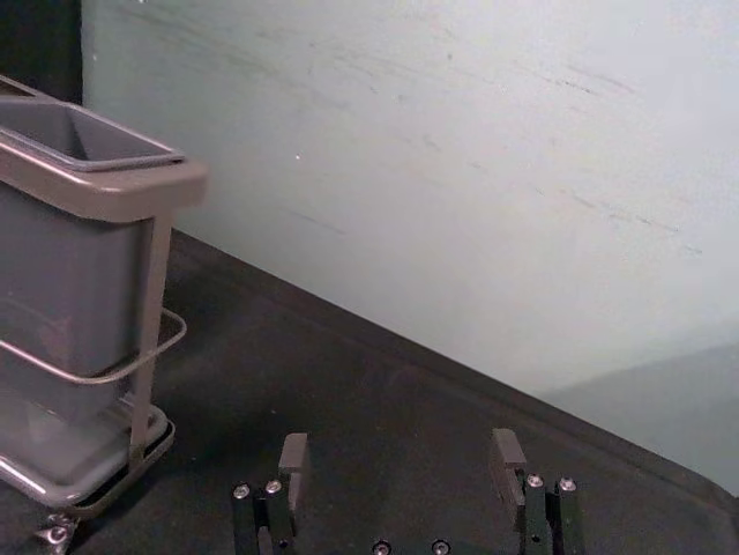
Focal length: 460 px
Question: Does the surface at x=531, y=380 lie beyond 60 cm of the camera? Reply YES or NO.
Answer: YES.

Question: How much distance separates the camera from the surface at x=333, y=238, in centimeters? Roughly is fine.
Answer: 75 cm.

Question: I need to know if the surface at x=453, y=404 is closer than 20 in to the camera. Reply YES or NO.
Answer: YES.

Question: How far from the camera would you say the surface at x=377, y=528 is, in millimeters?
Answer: 255 mm.

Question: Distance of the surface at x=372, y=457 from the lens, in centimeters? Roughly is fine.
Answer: 30 cm.

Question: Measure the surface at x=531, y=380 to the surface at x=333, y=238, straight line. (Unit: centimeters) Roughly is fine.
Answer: 40 cm.

